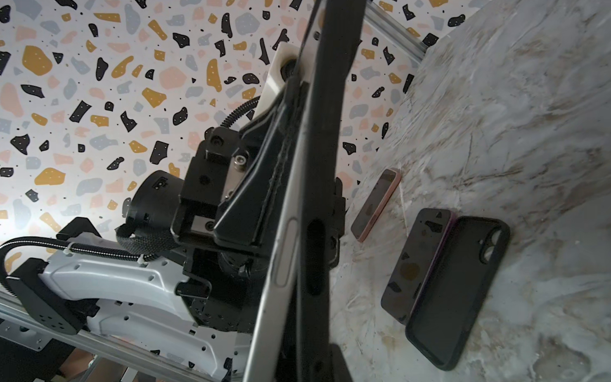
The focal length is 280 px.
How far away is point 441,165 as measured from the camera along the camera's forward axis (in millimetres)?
427

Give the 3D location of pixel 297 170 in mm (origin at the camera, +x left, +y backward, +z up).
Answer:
(2, -80, 5)

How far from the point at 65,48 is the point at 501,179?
933 millimetres

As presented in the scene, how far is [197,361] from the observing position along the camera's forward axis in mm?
390

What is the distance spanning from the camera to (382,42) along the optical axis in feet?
2.604

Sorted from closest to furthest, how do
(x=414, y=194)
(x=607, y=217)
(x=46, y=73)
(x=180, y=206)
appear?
(x=180, y=206)
(x=607, y=217)
(x=414, y=194)
(x=46, y=73)

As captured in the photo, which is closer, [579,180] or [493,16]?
[579,180]

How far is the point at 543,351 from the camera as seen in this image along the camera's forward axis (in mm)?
195

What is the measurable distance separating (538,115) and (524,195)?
9.9 centimetres

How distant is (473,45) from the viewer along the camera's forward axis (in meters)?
0.526

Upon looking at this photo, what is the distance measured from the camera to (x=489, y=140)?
1.175 feet

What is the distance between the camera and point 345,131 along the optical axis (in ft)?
2.578

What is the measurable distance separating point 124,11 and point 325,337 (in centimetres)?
89.3

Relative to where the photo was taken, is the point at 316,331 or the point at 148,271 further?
the point at 148,271

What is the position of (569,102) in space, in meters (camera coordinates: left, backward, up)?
(-0.270, -0.279, 0.085)

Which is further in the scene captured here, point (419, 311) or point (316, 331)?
point (419, 311)

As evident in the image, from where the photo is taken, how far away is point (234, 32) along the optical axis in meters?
0.739

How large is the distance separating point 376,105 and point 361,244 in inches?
16.60

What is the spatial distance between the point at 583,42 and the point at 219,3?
0.741 metres

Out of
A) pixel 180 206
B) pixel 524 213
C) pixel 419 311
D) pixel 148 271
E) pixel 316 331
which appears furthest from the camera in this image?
pixel 419 311

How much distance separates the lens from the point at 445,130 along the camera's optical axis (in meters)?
0.471

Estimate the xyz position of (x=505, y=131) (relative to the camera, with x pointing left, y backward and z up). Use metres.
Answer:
(-0.249, -0.339, 0.068)

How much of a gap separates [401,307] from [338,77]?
33.2cm
